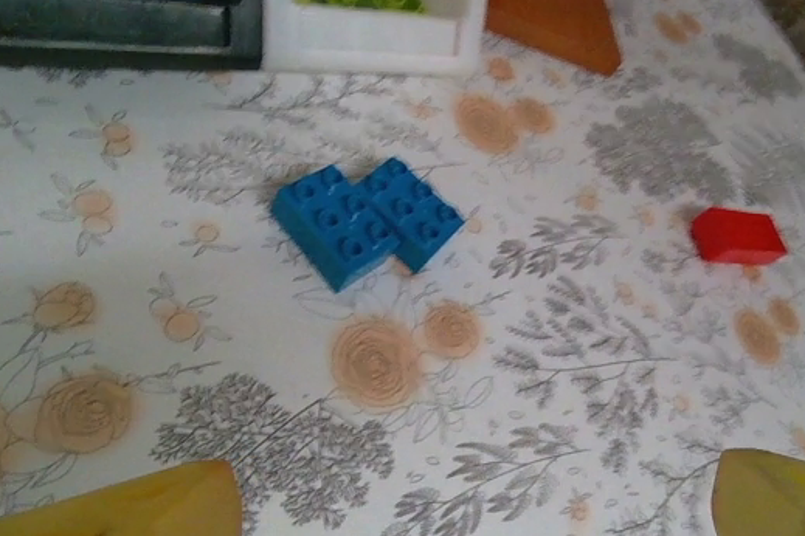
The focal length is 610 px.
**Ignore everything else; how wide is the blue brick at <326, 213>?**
Roughly 4.8 cm.

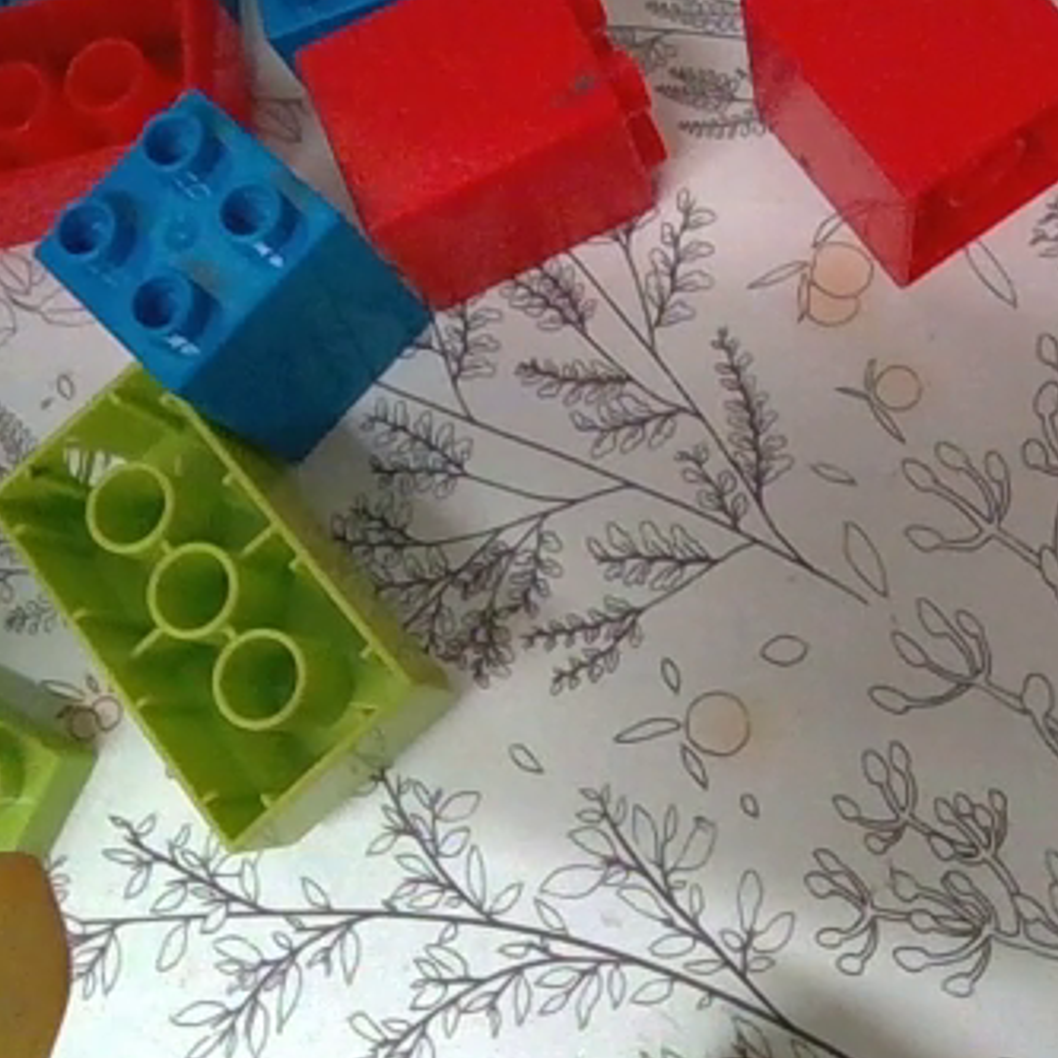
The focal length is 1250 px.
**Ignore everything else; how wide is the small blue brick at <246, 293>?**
Roughly 3.1 cm.

